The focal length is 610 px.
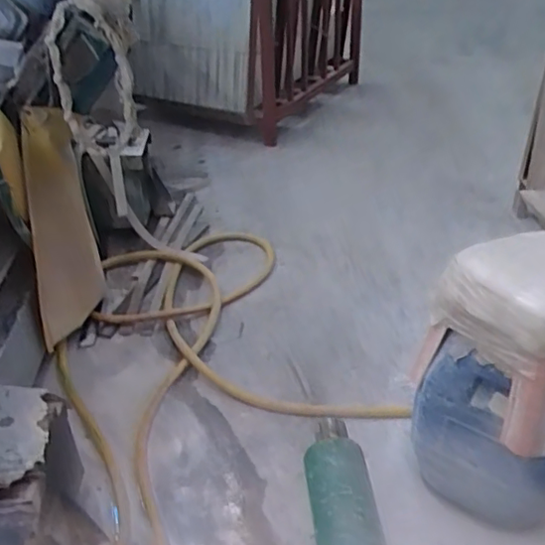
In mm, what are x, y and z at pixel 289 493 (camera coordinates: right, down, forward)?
(42, 558, 1516)

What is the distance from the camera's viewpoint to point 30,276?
1720mm

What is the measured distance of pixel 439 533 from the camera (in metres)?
1.603

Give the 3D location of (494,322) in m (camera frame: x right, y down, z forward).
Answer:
(0.427, 0.096, 1.167)

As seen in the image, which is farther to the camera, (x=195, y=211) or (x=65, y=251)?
(x=195, y=211)

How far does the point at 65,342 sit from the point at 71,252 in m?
0.292

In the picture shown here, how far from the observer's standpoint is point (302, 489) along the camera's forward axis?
1.515 metres

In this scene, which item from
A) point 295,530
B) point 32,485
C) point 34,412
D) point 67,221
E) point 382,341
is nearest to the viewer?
point 32,485

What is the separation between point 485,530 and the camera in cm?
156.3

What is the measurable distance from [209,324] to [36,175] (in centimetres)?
70.7

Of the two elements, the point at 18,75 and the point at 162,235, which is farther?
the point at 162,235

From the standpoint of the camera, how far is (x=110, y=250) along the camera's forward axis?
247.3cm

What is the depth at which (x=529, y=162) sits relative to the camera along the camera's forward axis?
2.417 meters

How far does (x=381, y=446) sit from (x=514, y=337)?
2.184 feet

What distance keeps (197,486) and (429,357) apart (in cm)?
68.3

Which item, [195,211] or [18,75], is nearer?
[18,75]

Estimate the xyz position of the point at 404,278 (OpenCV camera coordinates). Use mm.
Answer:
(512, 24, 2365)

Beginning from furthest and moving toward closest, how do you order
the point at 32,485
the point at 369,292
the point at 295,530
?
the point at 369,292, the point at 295,530, the point at 32,485

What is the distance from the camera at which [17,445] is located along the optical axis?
3.958ft

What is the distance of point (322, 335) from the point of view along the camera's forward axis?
2.080 meters

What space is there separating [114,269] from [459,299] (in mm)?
1434

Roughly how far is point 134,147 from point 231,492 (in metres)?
1.268

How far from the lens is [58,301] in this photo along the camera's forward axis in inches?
70.84
